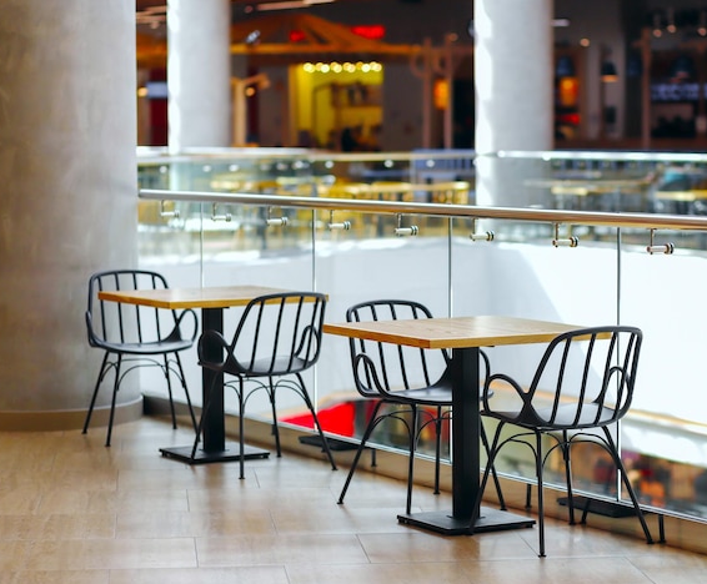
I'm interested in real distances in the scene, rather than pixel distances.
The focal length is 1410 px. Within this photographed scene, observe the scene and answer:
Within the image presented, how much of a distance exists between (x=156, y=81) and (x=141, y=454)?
24.2 meters

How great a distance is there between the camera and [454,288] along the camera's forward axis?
20.1 ft

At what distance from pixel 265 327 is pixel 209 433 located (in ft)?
3.99

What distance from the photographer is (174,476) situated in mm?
6174

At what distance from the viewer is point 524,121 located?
54.5 feet

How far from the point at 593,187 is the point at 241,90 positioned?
629 inches

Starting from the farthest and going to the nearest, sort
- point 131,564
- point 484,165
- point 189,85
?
1. point 189,85
2. point 484,165
3. point 131,564

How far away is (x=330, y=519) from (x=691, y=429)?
1383mm

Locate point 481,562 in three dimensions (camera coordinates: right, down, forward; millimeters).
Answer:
(426, 900, 4699)

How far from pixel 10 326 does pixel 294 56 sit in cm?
2048

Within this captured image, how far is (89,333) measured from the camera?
22.5ft

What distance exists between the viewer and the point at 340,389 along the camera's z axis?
7.08 metres

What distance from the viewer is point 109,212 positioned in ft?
24.5

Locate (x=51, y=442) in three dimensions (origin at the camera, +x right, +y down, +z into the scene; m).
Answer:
(-1.51, 0.75, 7.04)

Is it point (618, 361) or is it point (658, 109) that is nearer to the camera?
point (618, 361)

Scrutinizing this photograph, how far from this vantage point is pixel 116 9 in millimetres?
7406

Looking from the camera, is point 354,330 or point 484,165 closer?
point 354,330

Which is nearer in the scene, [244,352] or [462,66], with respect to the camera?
[244,352]

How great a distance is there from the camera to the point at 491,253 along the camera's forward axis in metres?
6.17

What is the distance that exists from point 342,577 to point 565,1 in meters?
21.3

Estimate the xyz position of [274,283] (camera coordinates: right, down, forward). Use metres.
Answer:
(-0.55, -0.06, 9.80)

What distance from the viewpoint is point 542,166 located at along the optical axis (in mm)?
14839

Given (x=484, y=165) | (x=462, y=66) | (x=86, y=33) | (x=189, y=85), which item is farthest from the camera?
(x=462, y=66)
